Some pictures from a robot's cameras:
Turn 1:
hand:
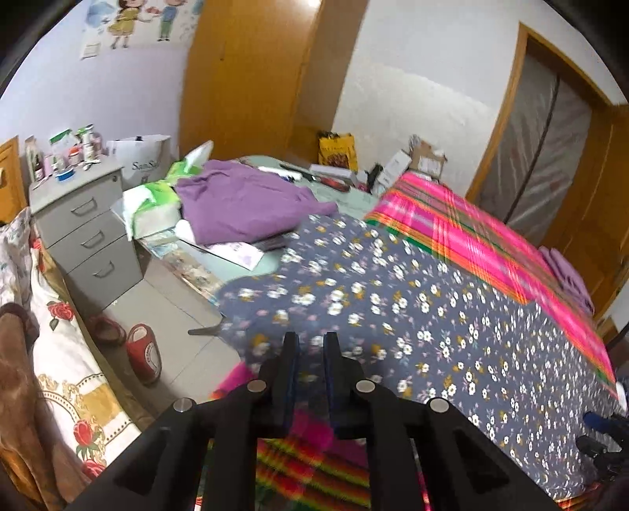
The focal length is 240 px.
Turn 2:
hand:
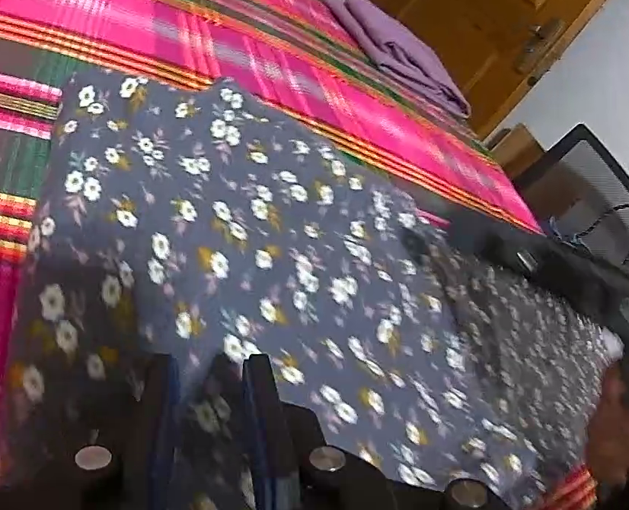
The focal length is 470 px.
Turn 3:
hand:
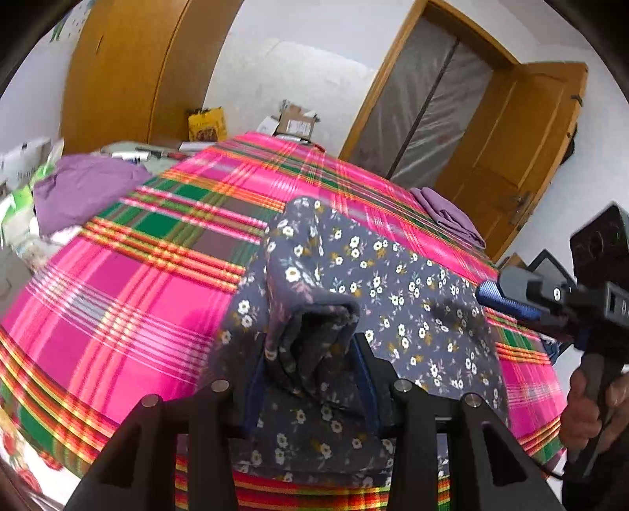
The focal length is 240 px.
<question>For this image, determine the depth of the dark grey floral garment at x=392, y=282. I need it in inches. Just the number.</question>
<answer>6.8</answer>
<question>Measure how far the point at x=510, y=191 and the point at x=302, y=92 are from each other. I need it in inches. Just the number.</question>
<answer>49.8</answer>
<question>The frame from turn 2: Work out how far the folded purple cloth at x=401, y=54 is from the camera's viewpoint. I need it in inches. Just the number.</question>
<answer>24.5</answer>
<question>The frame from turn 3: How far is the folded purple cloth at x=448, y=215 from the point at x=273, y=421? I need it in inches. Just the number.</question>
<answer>25.2</answer>
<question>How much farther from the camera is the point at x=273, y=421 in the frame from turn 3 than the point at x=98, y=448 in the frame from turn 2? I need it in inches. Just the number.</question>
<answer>0.8</answer>
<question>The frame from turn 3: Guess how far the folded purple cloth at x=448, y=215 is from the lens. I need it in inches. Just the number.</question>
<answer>21.8</answer>
